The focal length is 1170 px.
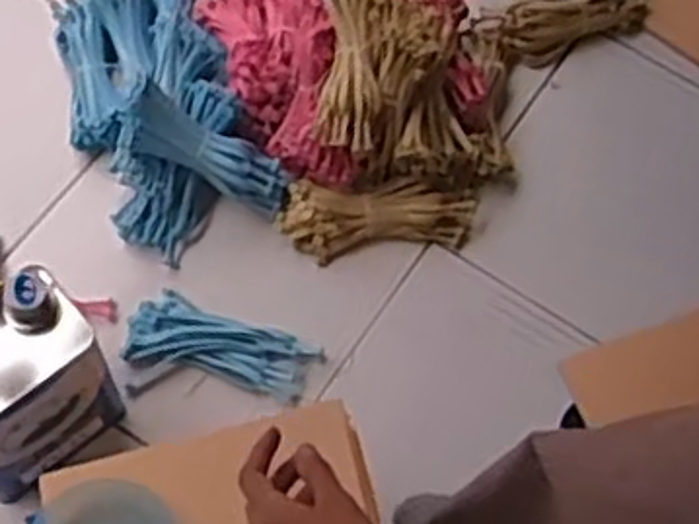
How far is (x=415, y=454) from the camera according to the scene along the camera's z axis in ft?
4.15

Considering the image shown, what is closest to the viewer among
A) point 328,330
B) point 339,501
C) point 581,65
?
point 339,501

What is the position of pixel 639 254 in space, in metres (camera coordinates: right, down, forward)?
(0.340, -0.009, 1.370)

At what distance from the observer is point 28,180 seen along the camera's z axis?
137.4 cm

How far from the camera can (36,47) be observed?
143.6cm

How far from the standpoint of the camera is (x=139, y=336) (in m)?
1.29

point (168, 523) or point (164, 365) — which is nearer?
point (168, 523)

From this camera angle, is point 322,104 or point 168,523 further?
point 322,104

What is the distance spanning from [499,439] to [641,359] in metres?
0.18

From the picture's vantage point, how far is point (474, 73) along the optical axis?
1361 mm

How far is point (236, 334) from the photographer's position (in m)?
1.29

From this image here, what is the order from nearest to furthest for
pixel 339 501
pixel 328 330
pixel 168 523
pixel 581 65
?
1. pixel 339 501
2. pixel 168 523
3. pixel 328 330
4. pixel 581 65

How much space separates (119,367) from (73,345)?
0.21m

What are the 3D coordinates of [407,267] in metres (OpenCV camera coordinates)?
(0.067, 0.007, 1.336)

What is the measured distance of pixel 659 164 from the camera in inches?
55.57

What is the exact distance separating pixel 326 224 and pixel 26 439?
40.1cm

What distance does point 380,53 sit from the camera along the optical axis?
4.212ft

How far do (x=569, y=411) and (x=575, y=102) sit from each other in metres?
0.42

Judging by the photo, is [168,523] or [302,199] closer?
[168,523]

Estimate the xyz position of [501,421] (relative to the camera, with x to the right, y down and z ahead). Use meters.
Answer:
(0.167, 0.175, 1.290)

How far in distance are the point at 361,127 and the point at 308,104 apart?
0.07 meters

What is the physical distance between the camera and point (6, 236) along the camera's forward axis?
4.414ft

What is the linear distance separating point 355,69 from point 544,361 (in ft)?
1.27
